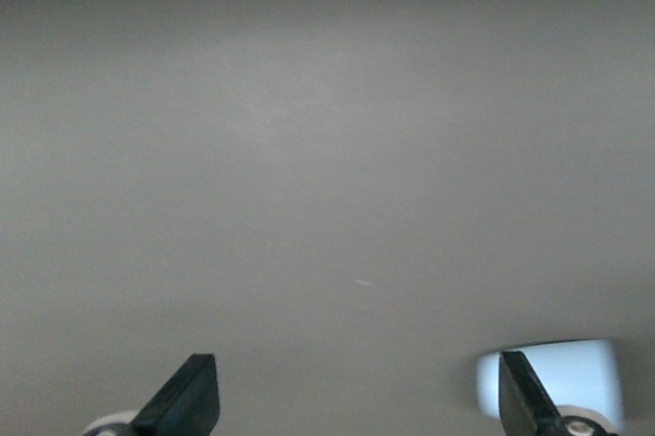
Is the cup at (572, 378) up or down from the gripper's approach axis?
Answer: down
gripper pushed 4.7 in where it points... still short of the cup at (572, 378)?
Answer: Yes
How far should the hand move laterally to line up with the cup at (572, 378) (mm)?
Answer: right 182
